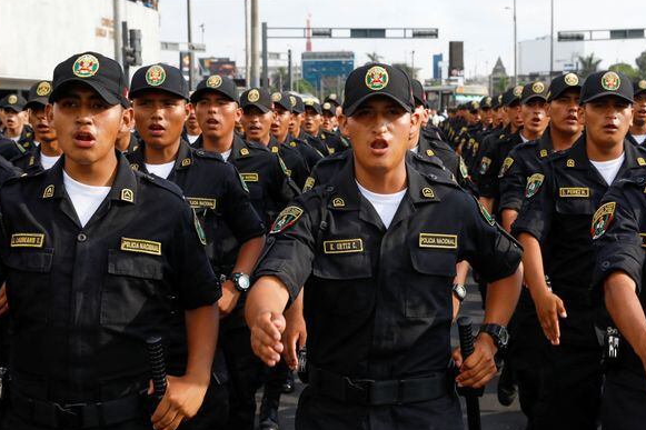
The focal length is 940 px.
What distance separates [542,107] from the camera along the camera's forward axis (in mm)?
8820

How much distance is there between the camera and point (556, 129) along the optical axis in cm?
683

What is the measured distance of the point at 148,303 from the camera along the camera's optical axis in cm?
353

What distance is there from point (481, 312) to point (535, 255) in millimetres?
5874

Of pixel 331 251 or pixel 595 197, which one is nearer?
pixel 331 251

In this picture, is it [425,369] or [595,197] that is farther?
[595,197]

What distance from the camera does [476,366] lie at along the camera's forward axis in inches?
134

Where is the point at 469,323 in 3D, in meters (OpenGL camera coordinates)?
(0.53, -0.39, -3.34)

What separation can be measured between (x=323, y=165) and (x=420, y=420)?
128cm

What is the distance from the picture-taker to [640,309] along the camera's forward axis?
3.37 m

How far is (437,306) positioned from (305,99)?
43.5 feet

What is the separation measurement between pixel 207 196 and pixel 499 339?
93.2 inches

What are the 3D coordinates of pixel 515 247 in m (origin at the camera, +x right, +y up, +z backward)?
(0.77, -0.13, -3.72)

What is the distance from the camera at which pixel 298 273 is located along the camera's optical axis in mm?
3322

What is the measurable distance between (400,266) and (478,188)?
6.43 metres

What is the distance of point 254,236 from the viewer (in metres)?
5.26

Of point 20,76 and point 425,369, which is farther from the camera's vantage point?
point 20,76

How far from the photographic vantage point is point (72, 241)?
3414mm

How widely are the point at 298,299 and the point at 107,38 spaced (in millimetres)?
37846

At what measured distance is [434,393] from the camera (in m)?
3.49

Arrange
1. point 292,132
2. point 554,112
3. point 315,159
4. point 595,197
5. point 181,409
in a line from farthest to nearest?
1. point 292,132
2. point 315,159
3. point 554,112
4. point 595,197
5. point 181,409

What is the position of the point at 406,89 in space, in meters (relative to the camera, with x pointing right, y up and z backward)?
(0.32, 0.48, -3.60)

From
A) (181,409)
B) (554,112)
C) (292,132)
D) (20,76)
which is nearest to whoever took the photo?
(181,409)
